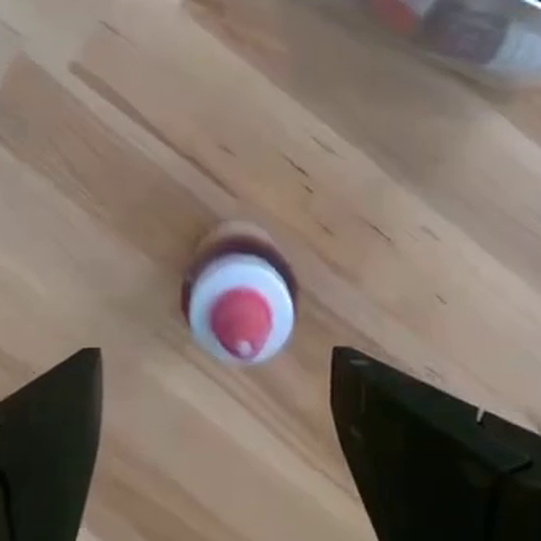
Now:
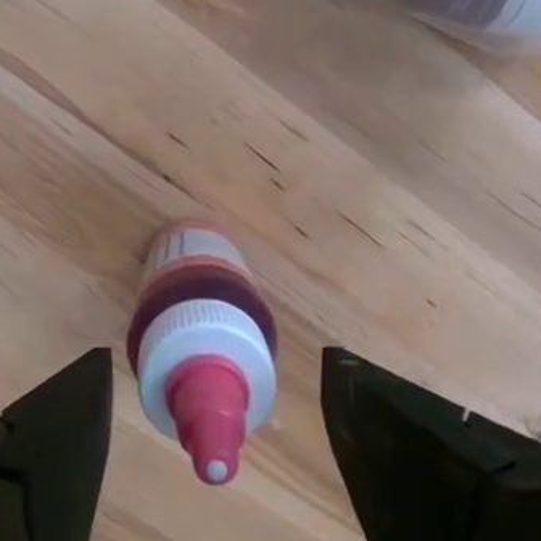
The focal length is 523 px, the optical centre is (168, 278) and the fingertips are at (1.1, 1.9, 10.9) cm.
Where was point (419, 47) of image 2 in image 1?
[431, 80]
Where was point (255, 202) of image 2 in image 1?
[289, 203]
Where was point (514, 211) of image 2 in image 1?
[518, 222]
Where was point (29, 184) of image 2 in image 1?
[106, 182]
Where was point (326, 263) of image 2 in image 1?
[347, 258]
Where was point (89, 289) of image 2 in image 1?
[147, 270]
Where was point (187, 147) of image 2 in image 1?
[235, 156]
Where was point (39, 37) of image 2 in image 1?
[121, 65]
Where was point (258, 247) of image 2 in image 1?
[290, 241]
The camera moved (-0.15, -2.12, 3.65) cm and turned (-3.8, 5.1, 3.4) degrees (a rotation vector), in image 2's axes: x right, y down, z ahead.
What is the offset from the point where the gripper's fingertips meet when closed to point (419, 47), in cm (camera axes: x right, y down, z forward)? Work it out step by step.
Same point in image 1: (431, 80)
Lens distortion: small
Without the rotation = (431, 80) rotated by (3.8, -5.1, -3.4) degrees = (369, 34)
Shift in x = 369 - 419 = -50 px
Pixels from centre = 369 - 168 = 201 px
Depth = (focal length * move right - pixels from centre * move ahead) / shift = (523 * (-0.15) - 201 * 3.65) / (-50) = (-78.45 - 733.65) / (-50) = -812.1 / (-50) = 16.2 cm
Right of the camera ≈ 7.9 cm
Down from the camera ≈ -7.3 cm
From the fingertips = (right, down, depth) - fingertips = (7.9, -7.3, 16.2) - (1.1, 1.9, 10.9) = (6.8, -9.2, 5.3) cm
Between the fingers? no
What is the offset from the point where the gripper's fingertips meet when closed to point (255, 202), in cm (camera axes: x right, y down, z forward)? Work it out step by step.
Same point in image 1: (289, 203)
Lens distortion: small
Without the rotation = (289, 203) rotated by (3.8, -5.1, -3.4) degrees = (236, 163)
Shift in y = 163 - 202 = -39 px
Pixels from centre = 163 - 278 = -115 px
Depth = (focal length * move down - pixels from centre * move ahead) / shift = (523 * (-2.12) - (-115) * 3.65) / (-39) = (-1108.76 - (-419.75)) / (-39) = -689.01 / (-39) = 17.7 cm
Right of the camera = (x - centre x) * depth / focal length = (255 - 168) * 17.7 / 523 = 2.9 cm
Down from the camera = (y - centre y) * depth / focal length = (202 - 278) * 17.7 / 523 = -2.6 cm
From the fingertips = (right, down, depth) - fingertips = (2.9, -2.6, 17.7) - (1.1, 1.9, 10.9) = (1.8, -4.5, 6.8) cm
Between the fingers? no
